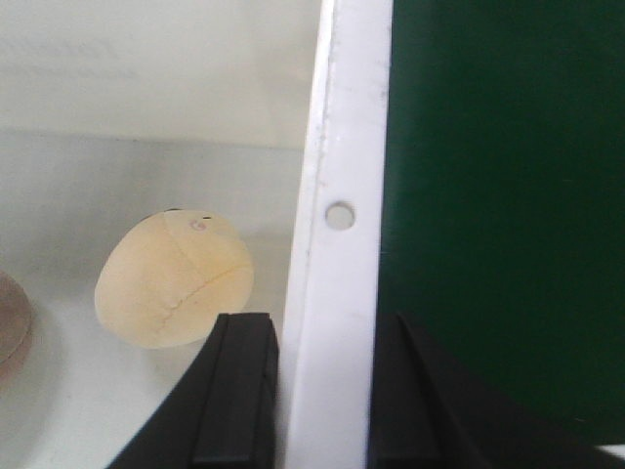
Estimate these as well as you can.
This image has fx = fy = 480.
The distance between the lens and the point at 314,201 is 11 cm.
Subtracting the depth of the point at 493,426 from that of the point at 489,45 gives 43 cm.
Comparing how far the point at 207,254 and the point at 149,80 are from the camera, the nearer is the point at 207,254.
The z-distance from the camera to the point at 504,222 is 41 cm.
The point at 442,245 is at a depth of 40 cm.
